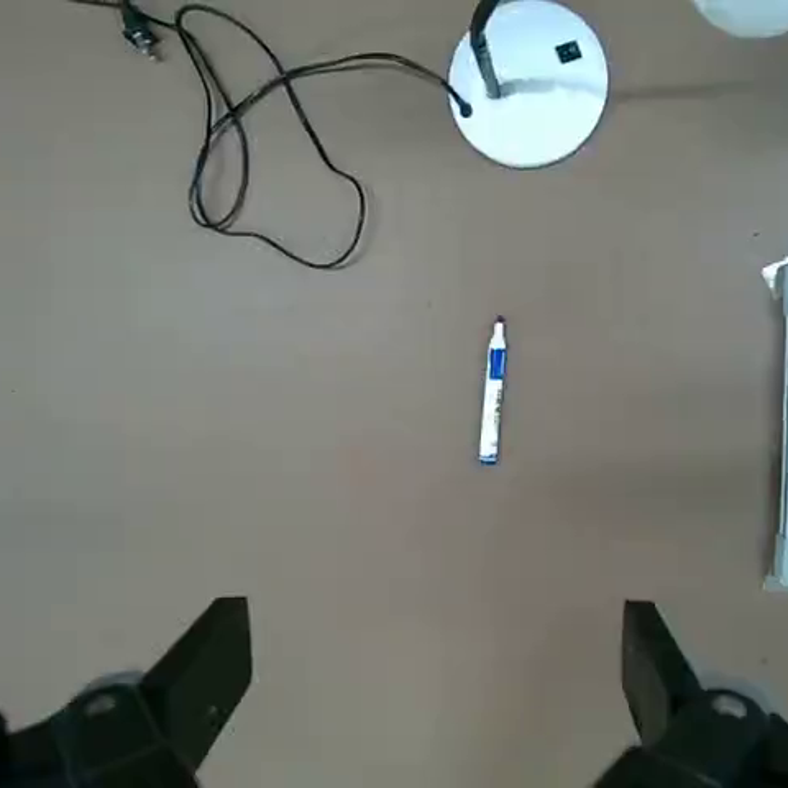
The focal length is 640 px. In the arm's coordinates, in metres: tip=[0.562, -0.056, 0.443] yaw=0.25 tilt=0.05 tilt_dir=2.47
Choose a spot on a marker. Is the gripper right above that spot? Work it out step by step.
Marker: at (498, 345)
Spot straight below the gripper: (487, 418)
Gap right in the image ≈ 0.010 m
Gap up in the image ≈ 0.067 m
Image right, in the arm's axes = (cos(yaw), sin(yaw)) = (cos(0.25), sin(0.25)) = (0.969, 0.247)
Image up, in the arm's axes = (-sin(yaw), cos(yaw)) = (-0.247, 0.969)
Move = gap right × image right + gap up × image up = 0.010 × (0.969, 0.247) + 0.067 × (-0.247, 0.969) = (-0.007, 0.067) m
New position = tip + move = (0.562, -0.056) + (-0.007, 0.067) = (0.555, 0.011) m
Length of the move = √((-0.007)² + 0.067²) = 0.067 m
Lined up (within 0.02 m)? 0.067 ≥ 0.02, so no
